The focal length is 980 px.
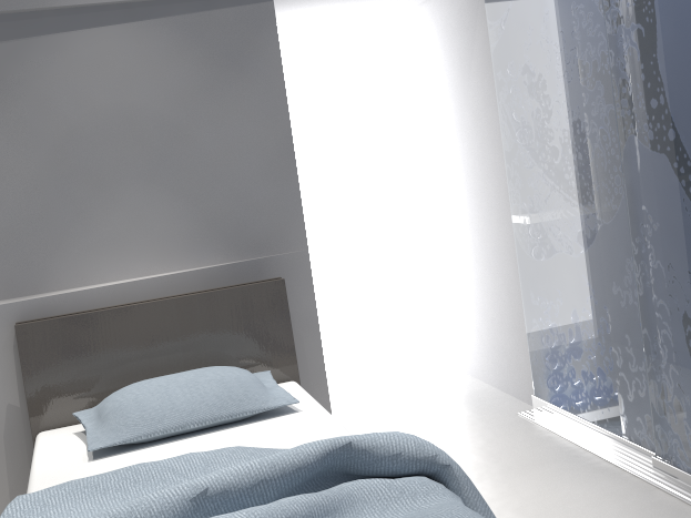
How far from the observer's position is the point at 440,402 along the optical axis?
4.88 metres

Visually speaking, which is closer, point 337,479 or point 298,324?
point 337,479

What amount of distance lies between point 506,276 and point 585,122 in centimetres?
117

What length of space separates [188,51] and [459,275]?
6.51ft

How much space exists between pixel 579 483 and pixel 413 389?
1.70 meters

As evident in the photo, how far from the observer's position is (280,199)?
414 cm

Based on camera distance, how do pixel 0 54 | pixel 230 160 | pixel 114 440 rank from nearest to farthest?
pixel 114 440
pixel 0 54
pixel 230 160

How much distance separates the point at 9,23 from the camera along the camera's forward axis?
3810mm

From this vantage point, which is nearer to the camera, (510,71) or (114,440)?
(114,440)

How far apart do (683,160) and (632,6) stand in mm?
542

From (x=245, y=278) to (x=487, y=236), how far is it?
4.28 feet

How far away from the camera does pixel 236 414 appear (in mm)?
3374

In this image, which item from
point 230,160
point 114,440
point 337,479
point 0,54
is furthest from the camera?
point 230,160

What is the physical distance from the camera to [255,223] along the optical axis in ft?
13.5

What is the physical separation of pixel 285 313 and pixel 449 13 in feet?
5.86

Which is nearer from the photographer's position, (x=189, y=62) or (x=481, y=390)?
(x=189, y=62)

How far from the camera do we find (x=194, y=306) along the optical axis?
3861 millimetres

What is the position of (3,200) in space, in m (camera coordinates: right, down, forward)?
(-1.33, -0.23, 3.86)

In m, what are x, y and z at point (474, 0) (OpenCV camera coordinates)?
(0.59, -1.18, 4.44)

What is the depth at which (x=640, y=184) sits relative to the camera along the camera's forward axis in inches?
129

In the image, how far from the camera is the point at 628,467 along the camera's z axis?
364 cm

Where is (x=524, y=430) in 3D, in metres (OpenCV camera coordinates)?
(0.77, 0.74, 4.25)

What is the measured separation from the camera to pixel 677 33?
2945 millimetres
